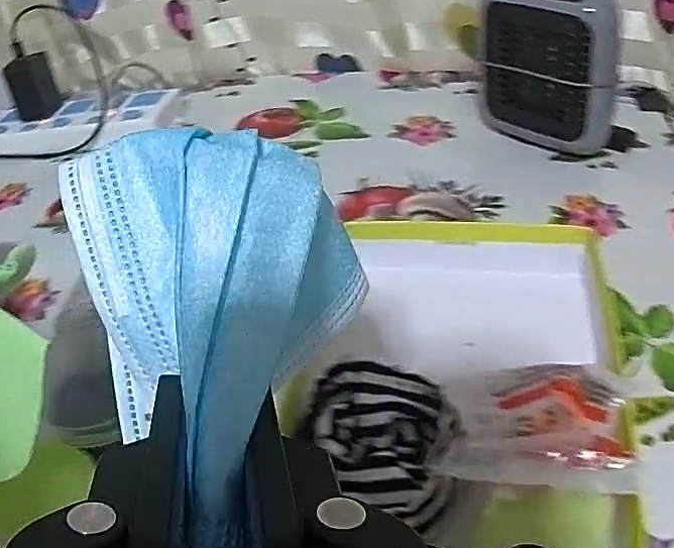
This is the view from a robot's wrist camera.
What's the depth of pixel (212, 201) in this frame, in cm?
11 centimetres

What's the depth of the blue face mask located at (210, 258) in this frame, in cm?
11 centimetres

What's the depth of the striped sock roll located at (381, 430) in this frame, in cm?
25 centimetres

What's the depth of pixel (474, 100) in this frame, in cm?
56 centimetres

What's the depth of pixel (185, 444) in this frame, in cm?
10 centimetres

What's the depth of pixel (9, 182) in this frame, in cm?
53 centimetres

